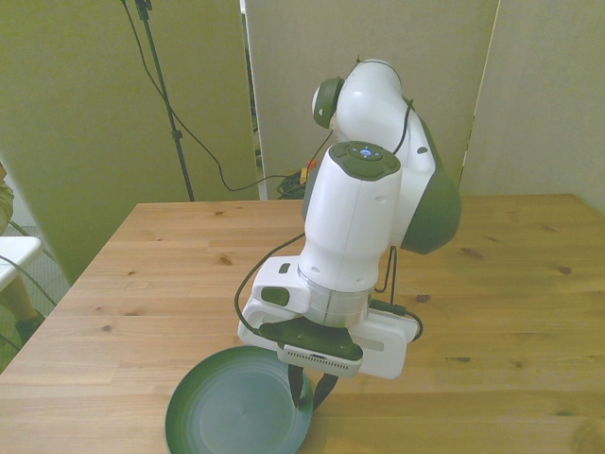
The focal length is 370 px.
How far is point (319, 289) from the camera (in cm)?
36.9
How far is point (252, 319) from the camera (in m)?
0.43
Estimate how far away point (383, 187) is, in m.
0.32
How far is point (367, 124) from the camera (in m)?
0.57
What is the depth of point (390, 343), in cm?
40.6
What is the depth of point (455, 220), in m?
0.42
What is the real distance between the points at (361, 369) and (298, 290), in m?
0.13
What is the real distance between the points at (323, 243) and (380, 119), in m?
0.29
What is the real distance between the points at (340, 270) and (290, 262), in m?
0.09
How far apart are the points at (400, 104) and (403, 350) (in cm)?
36.4
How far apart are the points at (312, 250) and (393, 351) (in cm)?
15.2
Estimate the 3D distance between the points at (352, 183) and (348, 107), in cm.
29.4
